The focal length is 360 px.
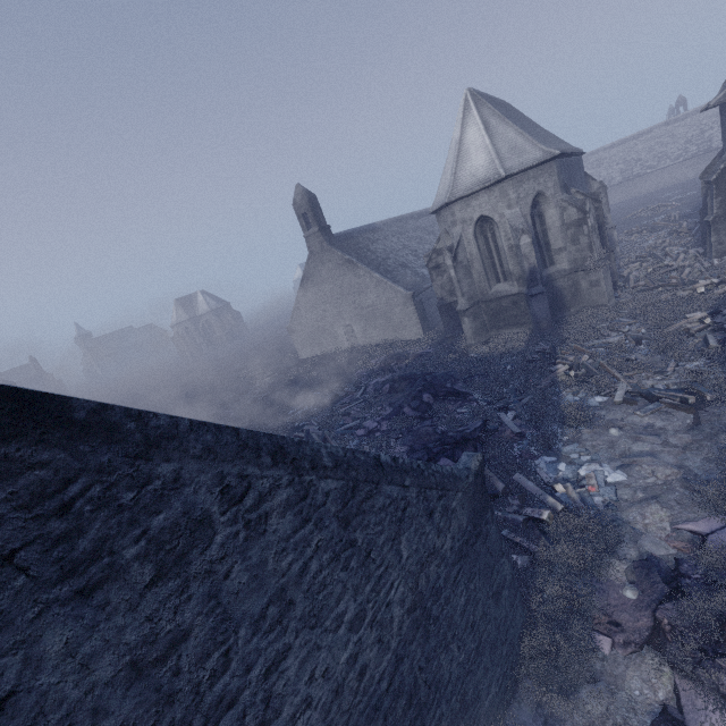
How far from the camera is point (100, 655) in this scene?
2010 millimetres

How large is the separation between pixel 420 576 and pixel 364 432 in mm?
10892

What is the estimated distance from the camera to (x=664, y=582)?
5.96m

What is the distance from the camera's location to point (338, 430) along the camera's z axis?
52.9ft

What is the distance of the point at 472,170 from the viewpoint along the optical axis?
57.1 feet

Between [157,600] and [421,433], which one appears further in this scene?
[421,433]

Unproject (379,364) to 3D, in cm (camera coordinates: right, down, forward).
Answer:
(102, 11, 2245)

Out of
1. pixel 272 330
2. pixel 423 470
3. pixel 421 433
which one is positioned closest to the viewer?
pixel 423 470

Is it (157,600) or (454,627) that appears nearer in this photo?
(157,600)

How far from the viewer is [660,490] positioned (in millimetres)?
7594

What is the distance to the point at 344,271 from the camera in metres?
27.5

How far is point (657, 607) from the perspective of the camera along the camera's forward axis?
5516 millimetres

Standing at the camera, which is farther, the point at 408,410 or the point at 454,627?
the point at 408,410

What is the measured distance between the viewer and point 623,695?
194 inches

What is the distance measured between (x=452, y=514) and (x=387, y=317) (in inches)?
901

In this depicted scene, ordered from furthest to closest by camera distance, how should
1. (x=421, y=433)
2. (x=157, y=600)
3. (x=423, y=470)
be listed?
(x=421, y=433) > (x=423, y=470) > (x=157, y=600)

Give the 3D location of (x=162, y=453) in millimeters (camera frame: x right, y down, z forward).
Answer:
(-1279, 576, 2318)

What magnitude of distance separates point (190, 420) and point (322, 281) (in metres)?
27.7

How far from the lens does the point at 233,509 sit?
2.62 meters

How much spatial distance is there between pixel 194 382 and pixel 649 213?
53659mm

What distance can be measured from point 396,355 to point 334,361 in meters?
8.32

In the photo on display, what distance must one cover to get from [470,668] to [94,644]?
15.2ft

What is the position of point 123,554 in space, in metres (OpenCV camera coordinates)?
(-1.40, 1.12, 2.12)
